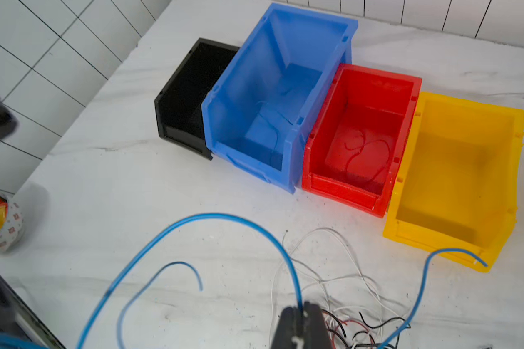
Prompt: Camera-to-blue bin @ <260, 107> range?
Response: ~50.7 cm

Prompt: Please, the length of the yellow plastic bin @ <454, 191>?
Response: ~17.2 cm

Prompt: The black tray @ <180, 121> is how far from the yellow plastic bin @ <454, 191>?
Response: ~47.2 cm

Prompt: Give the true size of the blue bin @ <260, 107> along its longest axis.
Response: ~24.8 cm

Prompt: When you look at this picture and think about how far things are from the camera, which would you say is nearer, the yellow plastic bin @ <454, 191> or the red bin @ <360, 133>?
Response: the yellow plastic bin

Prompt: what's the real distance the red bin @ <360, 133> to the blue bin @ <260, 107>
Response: ~18.5 cm

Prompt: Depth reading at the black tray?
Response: ~52.2 cm

